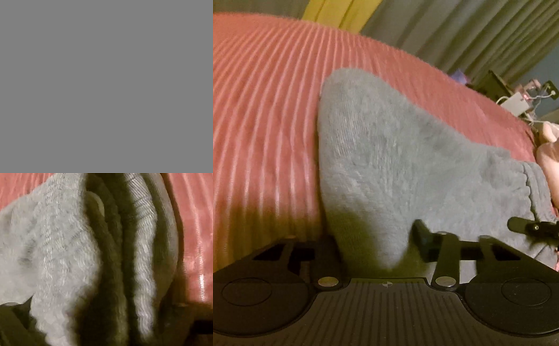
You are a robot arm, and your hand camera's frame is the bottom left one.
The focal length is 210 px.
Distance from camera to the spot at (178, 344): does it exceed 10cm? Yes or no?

no

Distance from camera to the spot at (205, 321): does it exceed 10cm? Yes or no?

no

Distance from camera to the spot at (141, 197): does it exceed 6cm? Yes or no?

yes

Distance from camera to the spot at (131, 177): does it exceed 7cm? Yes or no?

yes

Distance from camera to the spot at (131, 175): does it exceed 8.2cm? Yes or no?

yes

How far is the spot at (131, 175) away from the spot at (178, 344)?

about 10.6cm

